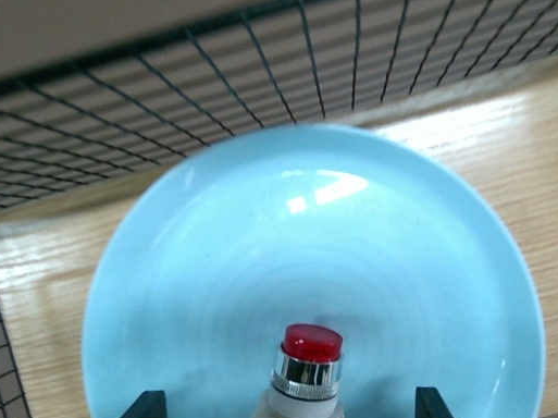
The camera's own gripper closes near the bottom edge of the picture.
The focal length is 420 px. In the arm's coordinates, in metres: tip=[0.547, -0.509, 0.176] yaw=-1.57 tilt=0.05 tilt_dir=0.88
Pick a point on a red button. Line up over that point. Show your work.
Red button: at (311, 344)
Where the gripper would land: (293, 398)
Offset right in the picture ≈ 0.007 m
Offset up in the picture ≈ 0.021 m
Picture right, in the arm's axes = (cos(yaw), sin(yaw)) = (cos(-1.57), sin(-1.57)) = (0.001, -1.000)
Picture up, in the arm's axes = (-sin(yaw), cos(yaw)) = (1.000, 0.001)
Move = offset right × picture right + offset up × picture up = 0.007 × (0.001, -1.000) + 0.021 × (1.000, 0.001) = (0.021, -0.007) m
Target = tip + move = (0.547, -0.509) + (0.021, -0.007) = (0.568, -0.516) m
Distance to move = √(0.021² + (-0.007)²) = 0.022 m
Already lined up (within 0.02 m)? 0.022 ≥ 0.02, so no
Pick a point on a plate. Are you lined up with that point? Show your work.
Plate: at (404, 256)
Where the gripper would land: (293, 398)
Offset right in the picture ≈ 0.047 m
Offset up in the picture ≈ 0.053 m
Picture right, in the arm's axes = (cos(yaw), sin(yaw)) = (cos(-1.57), sin(-1.57)) = (0.001, -1.000)
Picture up, in the arm's axes = (-sin(yaw), cos(yaw)) = (1.000, 0.001)
Move = offset right × picture right + offset up × picture up = 0.047 × (0.001, -1.000) + 0.053 × (1.000, 0.001) = (0.053, -0.047) m
Target = tip + move = (0.547, -0.509) + (0.053, -0.047) = (0.600, -0.556) m
Distance to move = √(0.053² + (-0.047)²) = 0.071 m
Lined up (within 0.02 m)? 0.071 ≥ 0.02, so no
